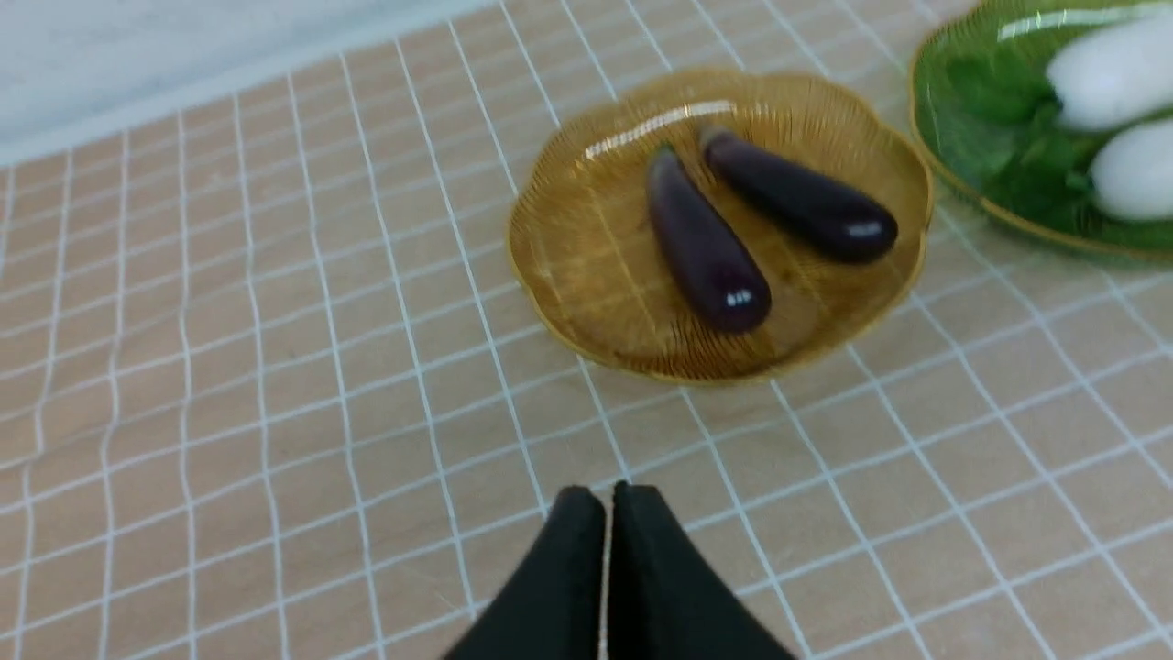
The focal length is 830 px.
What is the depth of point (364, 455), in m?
0.48
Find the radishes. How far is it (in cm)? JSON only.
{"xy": [1113, 68], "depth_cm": 47.7}
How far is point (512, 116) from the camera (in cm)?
63.0
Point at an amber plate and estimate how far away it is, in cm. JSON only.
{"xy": [586, 267], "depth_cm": 52.6}
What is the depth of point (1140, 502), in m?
0.39
